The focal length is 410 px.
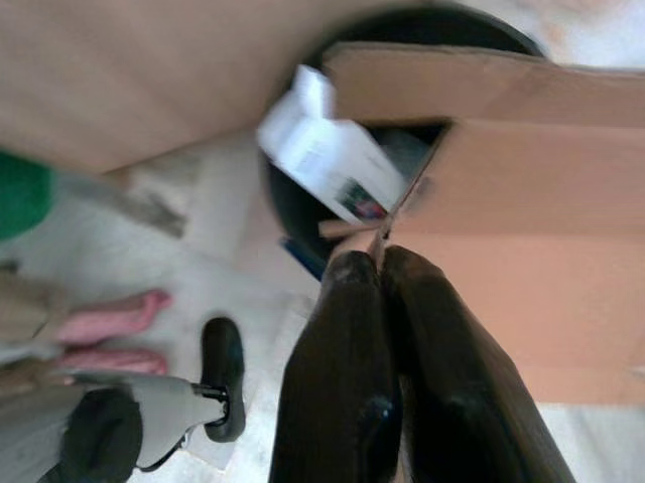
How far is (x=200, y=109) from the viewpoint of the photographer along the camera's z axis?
55.8cm

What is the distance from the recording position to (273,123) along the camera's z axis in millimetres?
419

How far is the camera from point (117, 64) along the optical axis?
0.43 metres

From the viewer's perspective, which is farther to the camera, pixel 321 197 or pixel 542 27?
pixel 542 27

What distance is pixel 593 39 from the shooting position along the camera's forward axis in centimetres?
66.5

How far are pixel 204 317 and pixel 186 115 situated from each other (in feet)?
1.17

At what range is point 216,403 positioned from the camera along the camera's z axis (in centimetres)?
56.1

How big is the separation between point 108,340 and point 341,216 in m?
0.52

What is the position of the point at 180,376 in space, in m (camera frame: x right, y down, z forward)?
(-0.252, 0.255, 0.724)

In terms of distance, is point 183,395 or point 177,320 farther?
point 177,320

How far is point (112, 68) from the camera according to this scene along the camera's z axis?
43.1cm

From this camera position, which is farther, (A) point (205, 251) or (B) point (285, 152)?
(A) point (205, 251)

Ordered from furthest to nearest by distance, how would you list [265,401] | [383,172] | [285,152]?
1. [265,401]
2. [383,172]
3. [285,152]

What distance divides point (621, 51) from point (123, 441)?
2.856ft

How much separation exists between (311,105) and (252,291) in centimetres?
39.0

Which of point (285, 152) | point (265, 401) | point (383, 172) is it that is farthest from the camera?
point (265, 401)

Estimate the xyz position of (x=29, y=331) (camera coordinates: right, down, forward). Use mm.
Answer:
(-427, 142, 591)

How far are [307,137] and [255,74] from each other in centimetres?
13.2

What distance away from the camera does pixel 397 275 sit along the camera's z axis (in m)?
0.08

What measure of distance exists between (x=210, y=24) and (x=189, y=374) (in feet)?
1.89

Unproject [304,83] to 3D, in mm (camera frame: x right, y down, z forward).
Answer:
(-18, -161, 428)

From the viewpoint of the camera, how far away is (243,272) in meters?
0.72

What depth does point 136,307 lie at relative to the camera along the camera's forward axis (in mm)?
718
